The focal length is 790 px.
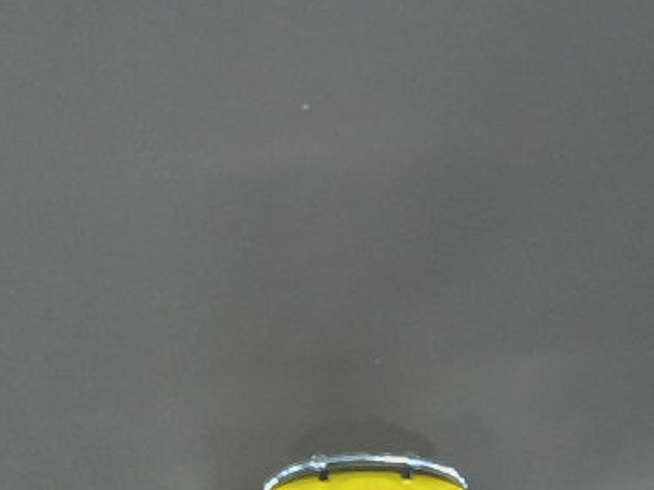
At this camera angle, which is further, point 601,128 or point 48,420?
point 601,128

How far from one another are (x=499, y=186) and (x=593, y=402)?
5.5 centimetres

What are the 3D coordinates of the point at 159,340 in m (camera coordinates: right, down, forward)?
(-0.037, 0.021, 0.174)

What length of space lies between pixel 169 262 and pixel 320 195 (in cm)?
3.7

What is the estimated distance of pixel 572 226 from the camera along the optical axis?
18.9 centimetres

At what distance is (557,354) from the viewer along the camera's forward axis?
18.6cm

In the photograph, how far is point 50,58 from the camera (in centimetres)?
17.7

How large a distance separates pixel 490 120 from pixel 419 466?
0.273ft

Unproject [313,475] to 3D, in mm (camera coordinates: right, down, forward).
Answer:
(-3, 45, 153)

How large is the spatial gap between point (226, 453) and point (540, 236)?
3.47 inches

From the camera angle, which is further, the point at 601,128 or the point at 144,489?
the point at 601,128

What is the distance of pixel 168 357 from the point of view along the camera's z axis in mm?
174

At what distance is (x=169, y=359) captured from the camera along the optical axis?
17.4cm

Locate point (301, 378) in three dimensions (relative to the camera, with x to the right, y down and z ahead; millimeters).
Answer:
(-6, 30, 177)

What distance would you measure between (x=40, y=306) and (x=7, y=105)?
0.045 m

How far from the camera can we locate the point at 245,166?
0.592 ft

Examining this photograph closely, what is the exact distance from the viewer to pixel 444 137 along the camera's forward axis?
0.187 m

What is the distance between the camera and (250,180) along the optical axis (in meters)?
0.180

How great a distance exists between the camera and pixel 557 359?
0.609ft
